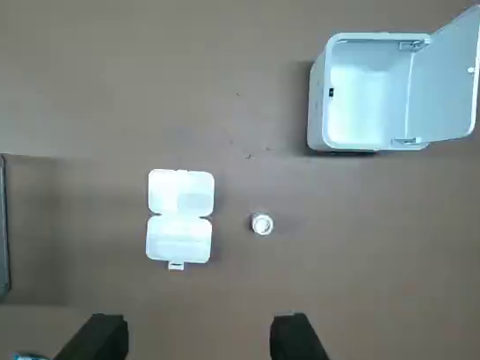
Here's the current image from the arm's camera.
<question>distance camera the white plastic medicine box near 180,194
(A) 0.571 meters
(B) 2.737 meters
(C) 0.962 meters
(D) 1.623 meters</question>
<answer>A</answer>
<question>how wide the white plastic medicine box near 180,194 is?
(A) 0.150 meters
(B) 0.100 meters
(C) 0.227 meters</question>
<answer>B</answer>
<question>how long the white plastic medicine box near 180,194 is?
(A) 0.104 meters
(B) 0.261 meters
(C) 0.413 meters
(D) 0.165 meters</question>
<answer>D</answer>
